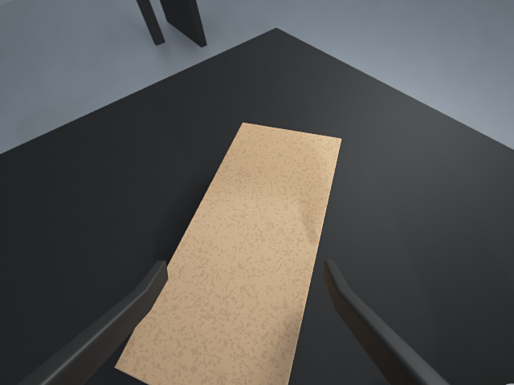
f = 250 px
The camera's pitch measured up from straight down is 33 degrees.
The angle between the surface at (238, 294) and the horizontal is 0 degrees.
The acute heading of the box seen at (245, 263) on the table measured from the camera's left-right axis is 71 degrees.
